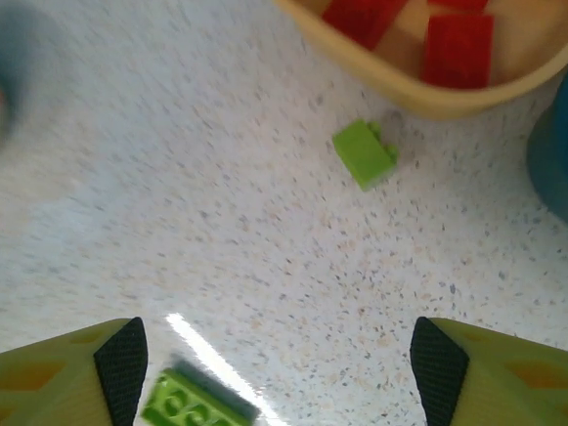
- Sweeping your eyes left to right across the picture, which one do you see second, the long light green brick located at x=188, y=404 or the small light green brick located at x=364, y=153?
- the small light green brick
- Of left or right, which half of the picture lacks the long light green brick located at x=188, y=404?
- right
